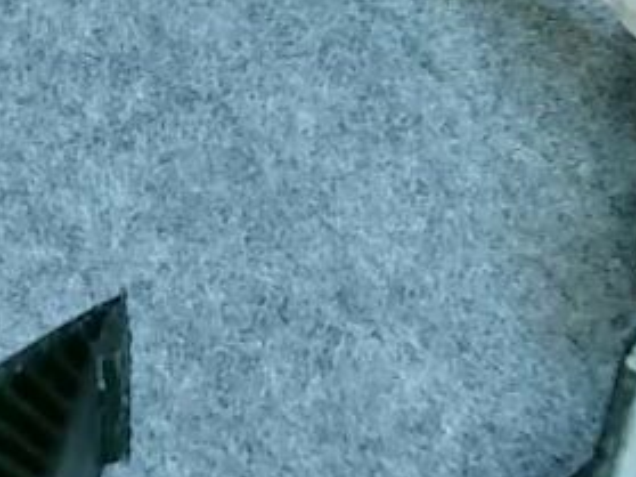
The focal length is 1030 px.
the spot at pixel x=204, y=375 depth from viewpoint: 0.192 m.
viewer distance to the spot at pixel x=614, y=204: 0.194 m.
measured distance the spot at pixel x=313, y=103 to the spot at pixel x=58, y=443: 0.111 m.
